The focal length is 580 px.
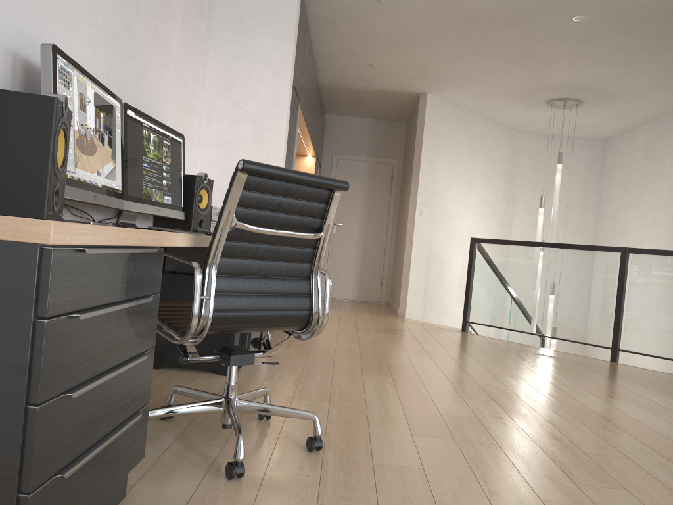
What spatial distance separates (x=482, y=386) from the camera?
3547 millimetres

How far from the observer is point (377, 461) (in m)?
2.09

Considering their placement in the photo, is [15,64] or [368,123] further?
[368,123]

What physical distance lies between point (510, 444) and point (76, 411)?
1.86 m

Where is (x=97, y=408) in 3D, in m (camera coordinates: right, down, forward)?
(-0.52, 0.34, 1.27)

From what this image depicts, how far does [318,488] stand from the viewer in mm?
1811

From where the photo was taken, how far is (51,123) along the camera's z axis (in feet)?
5.06

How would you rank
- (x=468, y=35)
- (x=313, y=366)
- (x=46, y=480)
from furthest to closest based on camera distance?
(x=468, y=35)
(x=313, y=366)
(x=46, y=480)

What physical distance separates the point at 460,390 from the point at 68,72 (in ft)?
8.46

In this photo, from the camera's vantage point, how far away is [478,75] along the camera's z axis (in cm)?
611

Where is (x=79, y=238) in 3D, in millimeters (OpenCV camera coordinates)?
(-488, -27, 1108)

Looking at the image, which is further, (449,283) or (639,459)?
(449,283)

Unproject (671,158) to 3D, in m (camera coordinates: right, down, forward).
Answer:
(3.84, -1.07, 6.68)

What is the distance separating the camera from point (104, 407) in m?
1.31

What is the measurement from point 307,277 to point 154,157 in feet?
3.71

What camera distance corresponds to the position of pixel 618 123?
7518 millimetres

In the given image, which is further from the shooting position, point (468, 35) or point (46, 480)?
point (468, 35)

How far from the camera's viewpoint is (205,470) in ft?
6.13

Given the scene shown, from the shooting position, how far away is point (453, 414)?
283 centimetres

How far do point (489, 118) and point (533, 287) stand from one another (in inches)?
123

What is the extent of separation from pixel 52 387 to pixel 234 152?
3106 millimetres

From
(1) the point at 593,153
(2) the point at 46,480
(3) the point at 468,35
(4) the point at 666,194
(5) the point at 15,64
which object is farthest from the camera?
(1) the point at 593,153

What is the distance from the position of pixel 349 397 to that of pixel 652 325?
10.5 ft
